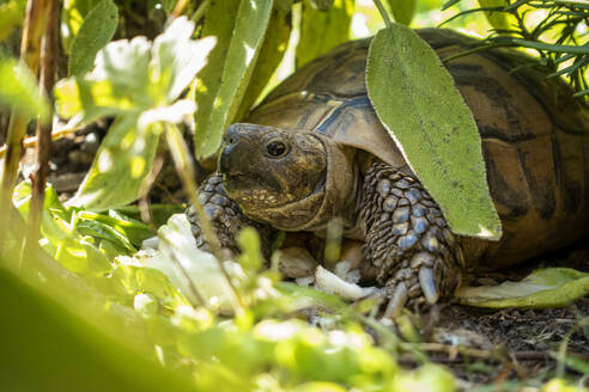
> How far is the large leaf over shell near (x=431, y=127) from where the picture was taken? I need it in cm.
36 centimetres or so.
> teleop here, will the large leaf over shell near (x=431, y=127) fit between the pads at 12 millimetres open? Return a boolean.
false
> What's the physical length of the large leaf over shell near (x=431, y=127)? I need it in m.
My estimate is 0.08 metres.
